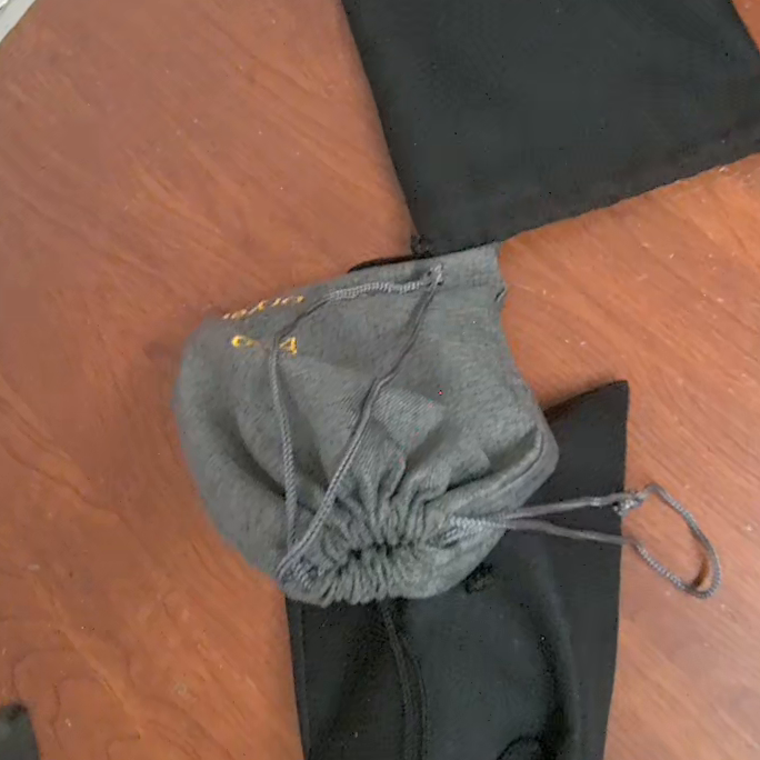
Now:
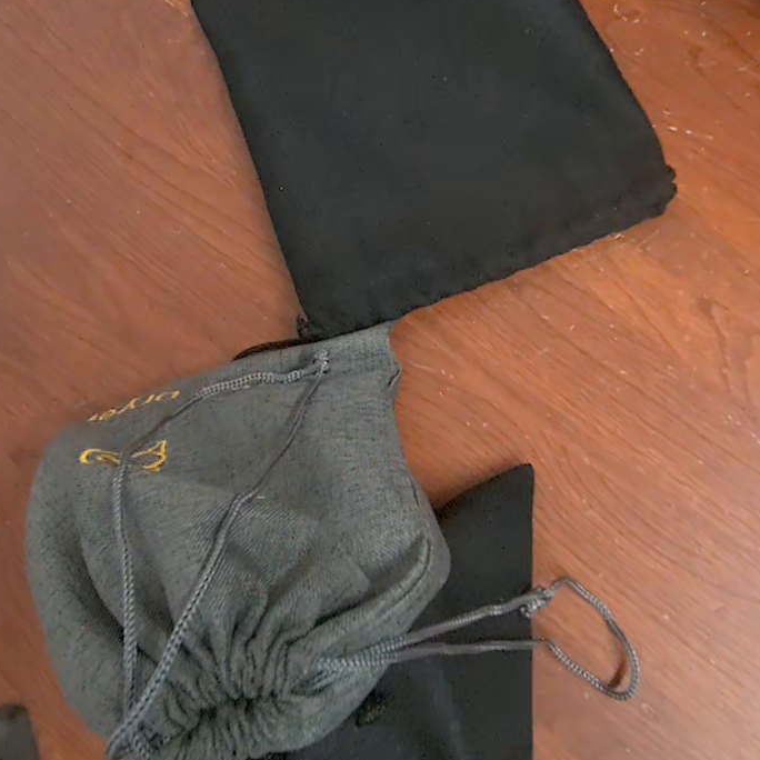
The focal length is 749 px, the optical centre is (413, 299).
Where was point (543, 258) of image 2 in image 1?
[647, 188]
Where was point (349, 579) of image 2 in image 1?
[474, 456]
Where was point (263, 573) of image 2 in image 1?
[400, 445]
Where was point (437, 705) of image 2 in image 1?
[539, 578]
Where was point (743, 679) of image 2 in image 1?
out of view
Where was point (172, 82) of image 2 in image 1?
[292, 10]
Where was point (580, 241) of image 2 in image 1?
[684, 173]
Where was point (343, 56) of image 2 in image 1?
out of view
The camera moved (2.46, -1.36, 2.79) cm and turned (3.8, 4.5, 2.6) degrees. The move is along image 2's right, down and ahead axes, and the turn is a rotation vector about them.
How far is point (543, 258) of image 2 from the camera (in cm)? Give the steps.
Match in image 1: (647, 188)
Lens distortion: small
With the camera's turn undone = (647, 188) rotated by (-3.8, -4.5, -2.6) degrees = (578, 231)
Parallax in x = 578 − 543 = 35 px
Pixels from centre = 578 − 413 = 165 px
Depth = (focal length × move right − pixels from centre × move ahead) ÷ parallax = (749 × 2.46 − 165 × 2.79) ÷ 35 = (1842.54 − 460.35) ÷ 35 = 1382.19 ÷ 35 = 39.5 cm
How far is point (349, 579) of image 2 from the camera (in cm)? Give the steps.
Match in image 1: (474, 456)
Lens distortion: small, but non-square pixels can throw off triangulation
Depth ≈ 24.6 cm
